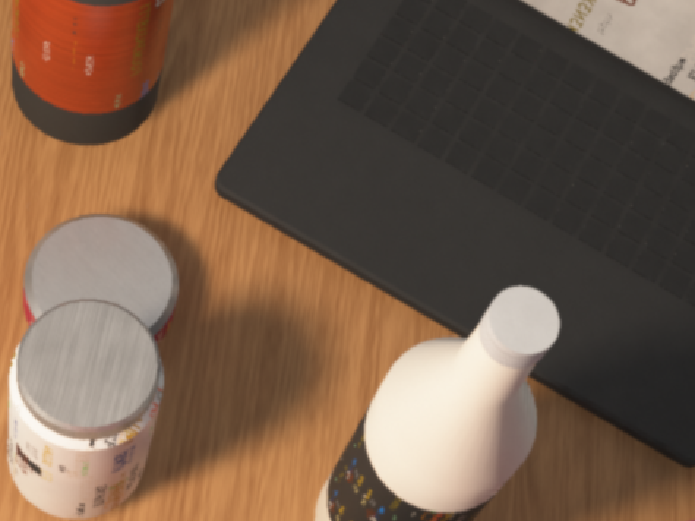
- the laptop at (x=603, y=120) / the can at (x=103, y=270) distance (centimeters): 33.8
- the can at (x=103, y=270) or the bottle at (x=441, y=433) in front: bottle
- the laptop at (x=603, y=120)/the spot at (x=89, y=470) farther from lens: laptop at (x=603, y=120)
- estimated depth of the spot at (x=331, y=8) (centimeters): 110.7
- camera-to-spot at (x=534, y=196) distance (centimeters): 107.4
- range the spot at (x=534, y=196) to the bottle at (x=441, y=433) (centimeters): 32.3
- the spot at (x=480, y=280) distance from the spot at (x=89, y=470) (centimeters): 28.5
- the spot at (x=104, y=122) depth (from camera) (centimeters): 102.5
